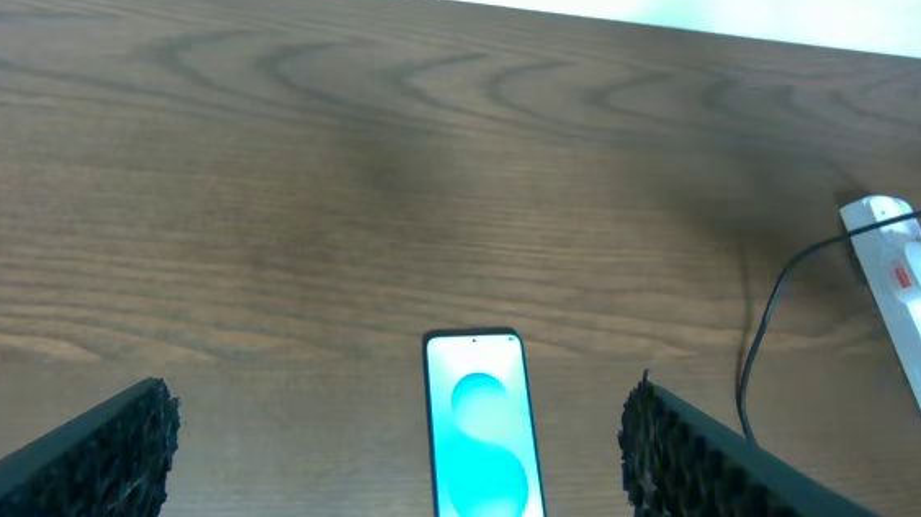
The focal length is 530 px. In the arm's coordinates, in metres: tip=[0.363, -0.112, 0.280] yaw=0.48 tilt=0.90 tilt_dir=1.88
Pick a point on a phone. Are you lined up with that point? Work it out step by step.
Phone: at (475, 370)
Going straight down, the gripper lands at: (312, 451)
Error right in the image ≈ 0.114 m
Error up in the image ≈ 0.056 m
Image right, in the arm's axes = (cos(yaw), sin(yaw)) = (cos(0.48), sin(0.48)) = (0.887, 0.462)
Image up, in the arm's axes = (-sin(yaw), cos(yaw)) = (-0.462, 0.887)
Move = error right × image right + error up × image up = 0.114 × (0.887, 0.462) + 0.056 × (-0.462, 0.887) = (0.075, 0.102) m
New position = tip + move = (0.363, -0.112) + (0.075, 0.102) = (0.438, -0.010) m
Length of the move = √(0.075² + 0.102²) = 0.127 m
Lined up (within 0.02 m)? 0.127 ≥ 0.02, so no
